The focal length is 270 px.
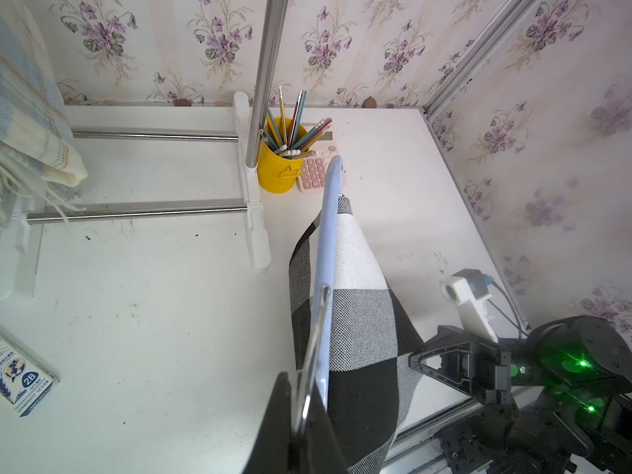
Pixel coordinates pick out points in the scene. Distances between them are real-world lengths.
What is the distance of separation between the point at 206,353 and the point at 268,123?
0.394 m

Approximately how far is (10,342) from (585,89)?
1.120 metres

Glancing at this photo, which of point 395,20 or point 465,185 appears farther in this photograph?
point 465,185

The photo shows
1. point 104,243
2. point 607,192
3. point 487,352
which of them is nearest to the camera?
point 487,352

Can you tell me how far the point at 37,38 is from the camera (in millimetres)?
320

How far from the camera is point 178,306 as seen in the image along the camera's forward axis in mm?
432

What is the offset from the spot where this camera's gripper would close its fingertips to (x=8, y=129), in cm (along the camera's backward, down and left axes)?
(-13.0, -14.4, 28.3)

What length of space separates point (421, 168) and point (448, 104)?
0.272 metres

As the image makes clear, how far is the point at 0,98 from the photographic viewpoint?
0.719 ft

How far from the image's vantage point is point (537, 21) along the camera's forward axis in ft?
2.128

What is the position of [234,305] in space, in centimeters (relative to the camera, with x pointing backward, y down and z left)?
(-46.2, 11.3, 14.5)

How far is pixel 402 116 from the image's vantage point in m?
0.818

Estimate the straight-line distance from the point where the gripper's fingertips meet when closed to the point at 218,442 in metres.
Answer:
0.405

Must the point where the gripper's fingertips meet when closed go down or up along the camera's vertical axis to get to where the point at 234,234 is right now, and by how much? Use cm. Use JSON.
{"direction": "up", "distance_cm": 5.4}

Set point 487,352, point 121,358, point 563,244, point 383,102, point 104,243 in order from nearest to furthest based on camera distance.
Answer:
point 487,352 < point 121,358 < point 104,243 < point 563,244 < point 383,102

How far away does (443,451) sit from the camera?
1.654 ft

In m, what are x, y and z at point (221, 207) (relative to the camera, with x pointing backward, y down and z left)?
(-0.513, -0.056, 0.189)

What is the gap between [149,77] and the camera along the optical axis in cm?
52.8

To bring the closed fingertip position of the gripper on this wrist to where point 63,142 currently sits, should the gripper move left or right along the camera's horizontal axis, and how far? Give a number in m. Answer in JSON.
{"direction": "left", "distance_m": 0.292}

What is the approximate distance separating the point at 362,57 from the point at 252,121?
1.365 feet

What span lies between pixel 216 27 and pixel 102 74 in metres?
0.245

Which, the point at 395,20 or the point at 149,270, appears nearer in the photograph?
the point at 149,270

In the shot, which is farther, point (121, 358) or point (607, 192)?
point (607, 192)

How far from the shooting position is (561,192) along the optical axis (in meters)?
0.667

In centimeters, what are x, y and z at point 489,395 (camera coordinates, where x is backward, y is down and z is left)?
(-34.0, 18.0, -20.8)

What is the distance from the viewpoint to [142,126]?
0.523m

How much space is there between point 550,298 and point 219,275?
80.2cm
